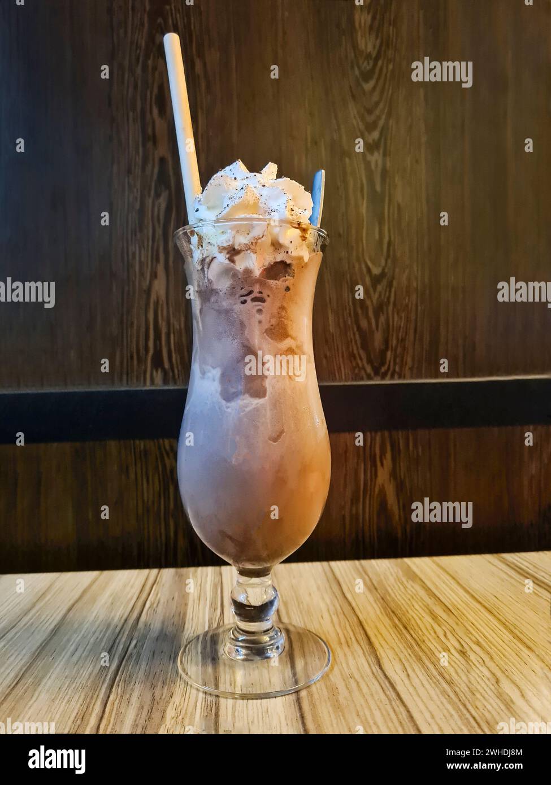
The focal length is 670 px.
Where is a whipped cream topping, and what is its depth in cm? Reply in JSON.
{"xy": [261, 211], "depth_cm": 31.5}
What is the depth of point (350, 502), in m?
0.484
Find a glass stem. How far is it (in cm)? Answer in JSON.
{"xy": [254, 619], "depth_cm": 33.0}
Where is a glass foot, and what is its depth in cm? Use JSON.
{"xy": [250, 670], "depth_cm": 31.3}
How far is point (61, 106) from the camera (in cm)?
45.7
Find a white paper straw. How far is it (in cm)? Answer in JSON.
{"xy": [182, 121], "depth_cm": 35.6}
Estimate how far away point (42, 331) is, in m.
0.461
